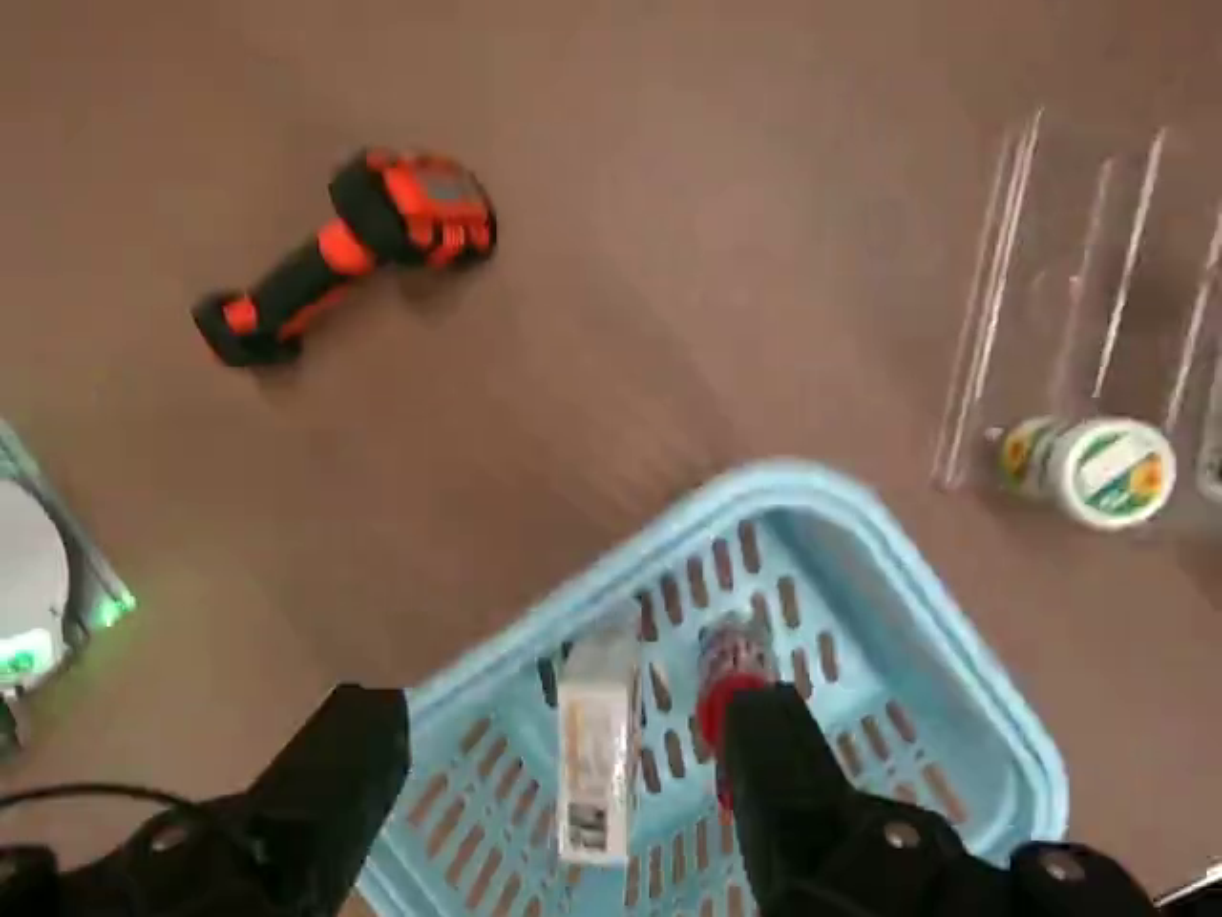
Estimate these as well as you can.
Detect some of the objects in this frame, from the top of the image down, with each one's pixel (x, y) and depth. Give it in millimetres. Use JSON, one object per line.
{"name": "orange black power drill", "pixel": [426, 211], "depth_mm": 442}
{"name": "clear plastic tray", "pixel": [1093, 291], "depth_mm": 466}
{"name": "white lidded jar", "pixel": [1102, 472], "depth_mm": 370}
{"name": "white round electronic device", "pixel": [35, 575], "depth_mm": 546}
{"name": "light blue plastic basket", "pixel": [909, 700], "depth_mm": 466}

